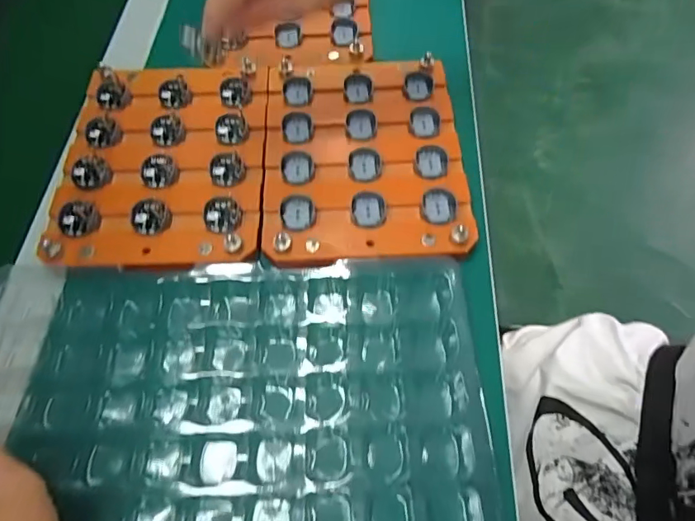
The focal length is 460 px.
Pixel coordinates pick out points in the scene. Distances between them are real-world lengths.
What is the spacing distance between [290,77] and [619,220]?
106.4 cm

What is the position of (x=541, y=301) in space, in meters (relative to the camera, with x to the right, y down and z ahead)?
(0.474, 0.100, 1.126)

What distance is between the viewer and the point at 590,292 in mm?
1121

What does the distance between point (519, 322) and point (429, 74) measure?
843 mm

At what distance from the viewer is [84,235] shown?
321 mm

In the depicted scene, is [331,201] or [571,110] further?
[571,110]

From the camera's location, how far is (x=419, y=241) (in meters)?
0.319

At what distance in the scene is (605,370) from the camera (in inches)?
15.04

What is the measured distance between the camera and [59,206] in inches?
13.11

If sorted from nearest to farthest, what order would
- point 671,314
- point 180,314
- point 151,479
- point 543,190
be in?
point 151,479 < point 180,314 < point 671,314 < point 543,190

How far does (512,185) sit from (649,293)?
1.343 feet

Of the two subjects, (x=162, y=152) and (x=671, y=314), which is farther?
(x=671, y=314)

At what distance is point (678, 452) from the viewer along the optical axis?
1.040 feet

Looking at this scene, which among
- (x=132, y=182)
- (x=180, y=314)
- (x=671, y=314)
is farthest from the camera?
(x=671, y=314)

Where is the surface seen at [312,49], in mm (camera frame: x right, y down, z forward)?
(-31, -185, 403)

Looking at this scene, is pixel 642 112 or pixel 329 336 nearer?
pixel 329 336

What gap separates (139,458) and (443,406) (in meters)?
0.181

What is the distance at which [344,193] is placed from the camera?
1.105 ft

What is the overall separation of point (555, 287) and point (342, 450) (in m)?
1.015

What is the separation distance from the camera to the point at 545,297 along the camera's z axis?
1130 millimetres

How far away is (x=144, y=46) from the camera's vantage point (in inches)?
19.98

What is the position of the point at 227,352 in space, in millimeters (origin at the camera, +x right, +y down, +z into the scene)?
(-77, 59, 296)

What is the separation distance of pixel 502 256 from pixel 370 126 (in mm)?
897
